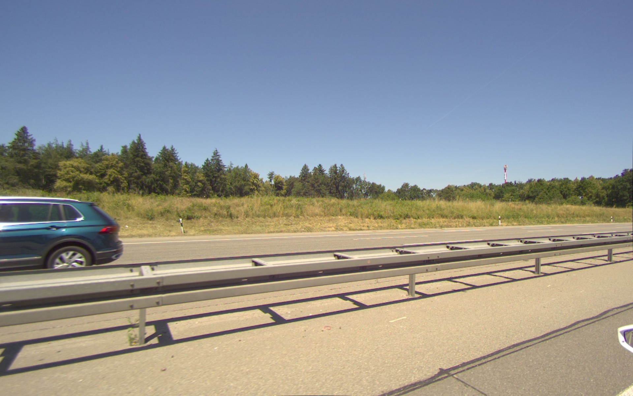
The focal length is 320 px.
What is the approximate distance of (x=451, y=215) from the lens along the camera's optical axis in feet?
122

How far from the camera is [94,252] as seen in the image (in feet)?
22.1

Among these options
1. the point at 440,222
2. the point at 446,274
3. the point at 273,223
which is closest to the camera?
the point at 446,274

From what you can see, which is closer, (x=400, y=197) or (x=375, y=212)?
(x=375, y=212)

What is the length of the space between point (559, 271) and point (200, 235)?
8.41m

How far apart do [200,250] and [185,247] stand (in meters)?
0.36

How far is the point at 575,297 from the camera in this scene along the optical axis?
5.23 meters

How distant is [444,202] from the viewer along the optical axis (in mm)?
39564

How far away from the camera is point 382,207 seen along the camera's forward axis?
33000 mm

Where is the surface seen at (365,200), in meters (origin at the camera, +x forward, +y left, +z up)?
(33.94, -4.92, 0.04)

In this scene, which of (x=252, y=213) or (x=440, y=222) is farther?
(x=440, y=222)

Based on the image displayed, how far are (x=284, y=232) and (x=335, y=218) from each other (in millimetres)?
7737

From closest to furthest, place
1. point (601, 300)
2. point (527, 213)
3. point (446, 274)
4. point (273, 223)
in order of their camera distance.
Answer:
point (601, 300) → point (446, 274) → point (273, 223) → point (527, 213)

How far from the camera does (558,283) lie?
6195 mm

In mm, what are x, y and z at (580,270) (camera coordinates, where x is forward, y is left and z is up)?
(7472, -6014, -1555)

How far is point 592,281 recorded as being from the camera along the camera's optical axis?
640 centimetres

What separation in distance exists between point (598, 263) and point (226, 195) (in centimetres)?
2482

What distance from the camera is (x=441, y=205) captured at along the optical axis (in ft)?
126

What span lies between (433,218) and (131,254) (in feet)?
106

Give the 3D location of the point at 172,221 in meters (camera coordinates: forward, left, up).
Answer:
(7.56, 3.40, -0.48)

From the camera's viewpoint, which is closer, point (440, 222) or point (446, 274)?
point (446, 274)

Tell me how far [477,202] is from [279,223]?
100ft

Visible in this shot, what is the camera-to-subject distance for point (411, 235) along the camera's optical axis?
1833 cm
